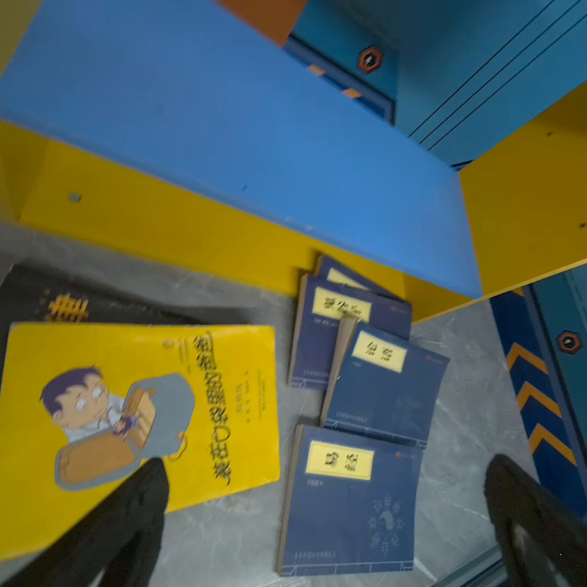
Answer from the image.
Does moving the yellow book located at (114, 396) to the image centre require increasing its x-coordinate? yes
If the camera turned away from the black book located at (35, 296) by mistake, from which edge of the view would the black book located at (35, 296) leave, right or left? left
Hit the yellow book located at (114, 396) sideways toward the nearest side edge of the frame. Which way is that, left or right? left
